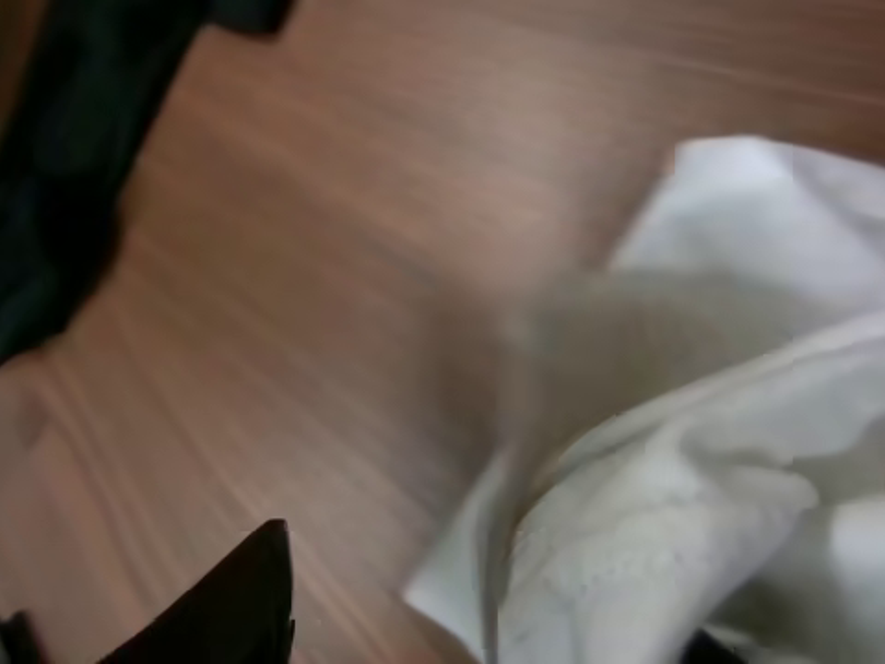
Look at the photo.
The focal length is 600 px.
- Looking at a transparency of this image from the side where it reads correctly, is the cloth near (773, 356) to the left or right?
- right
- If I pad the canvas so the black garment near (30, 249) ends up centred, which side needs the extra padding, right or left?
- left
